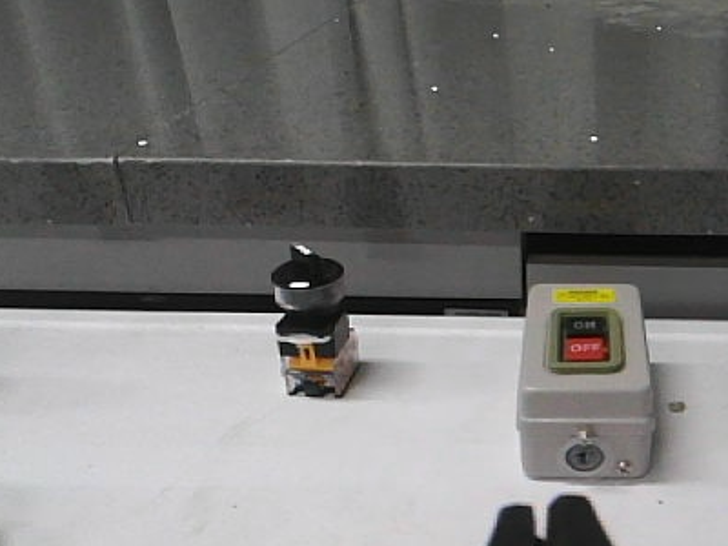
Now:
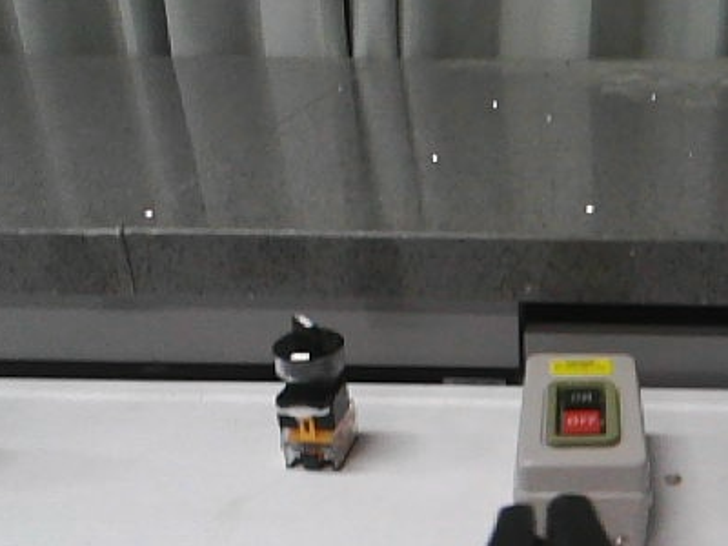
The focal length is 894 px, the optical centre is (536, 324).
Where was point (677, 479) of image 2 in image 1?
[681, 406]
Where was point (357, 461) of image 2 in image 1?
[359, 388]
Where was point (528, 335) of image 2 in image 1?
[531, 265]
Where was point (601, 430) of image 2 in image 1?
[604, 357]
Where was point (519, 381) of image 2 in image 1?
[521, 311]
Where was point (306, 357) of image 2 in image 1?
[305, 285]
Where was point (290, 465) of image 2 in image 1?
[291, 391]
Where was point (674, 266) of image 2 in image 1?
[679, 194]
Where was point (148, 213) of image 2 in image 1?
[142, 143]
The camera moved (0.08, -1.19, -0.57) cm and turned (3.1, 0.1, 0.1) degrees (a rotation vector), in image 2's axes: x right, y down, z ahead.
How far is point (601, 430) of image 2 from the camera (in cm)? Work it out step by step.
Match in image 1: (604, 357)
Lens distortion: small
Without the rotation = (604, 357) rotated by (-3.1, -0.1, -0.1) degrees = (603, 405)
Parallax in y = 405 - 430 = -25 px
Pixels from centre = 405 - 324 = 81 px
Depth = (focal length · move down - pixels from centre · move ahead) / parallax = (894 · (-1.19) - 81 · (-0.57)) / (-25) = (-1063.86 - (-46.17)) / (-25) = -1017.69 / (-25) = 40.7 cm
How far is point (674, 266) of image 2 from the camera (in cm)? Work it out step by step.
Match in image 1: (679, 194)
Lens distortion: small
Without the rotation = (679, 194) rotated by (-3.1, -0.1, -0.1) degrees = (676, 243)
Parallax in y = 243 - 266 = -23 px
Pixels from centre = 243 - 324 = -81 px
Depth = (focal length · move down - pixels from centre · move ahead) / parallax = (894 · (-1.19) - (-81) · (-0.57)) / (-23) = (-1063.86 - 46.17) / (-23) = -1110.03 / (-23) = 48.3 cm
